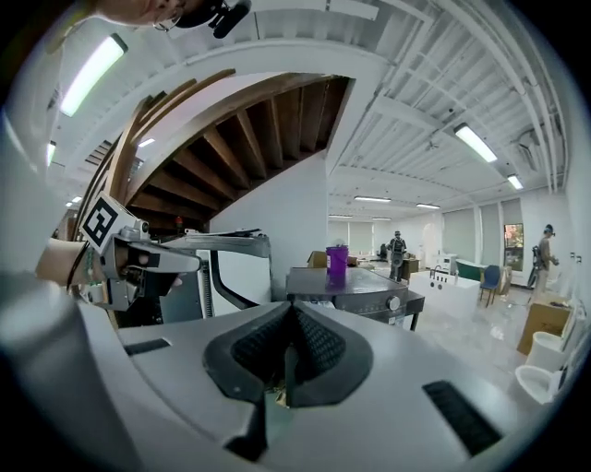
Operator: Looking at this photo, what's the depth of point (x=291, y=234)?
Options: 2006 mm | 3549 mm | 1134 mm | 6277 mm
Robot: 2006 mm
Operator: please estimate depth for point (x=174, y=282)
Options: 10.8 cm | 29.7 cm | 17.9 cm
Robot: 17.9 cm
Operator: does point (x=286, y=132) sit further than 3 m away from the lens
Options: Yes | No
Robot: No
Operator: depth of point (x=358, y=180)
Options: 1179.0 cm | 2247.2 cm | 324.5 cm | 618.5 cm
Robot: 324.5 cm
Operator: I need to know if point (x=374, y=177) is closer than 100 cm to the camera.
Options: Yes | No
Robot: No
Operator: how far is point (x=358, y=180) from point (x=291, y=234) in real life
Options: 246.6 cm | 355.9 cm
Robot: 246.6 cm
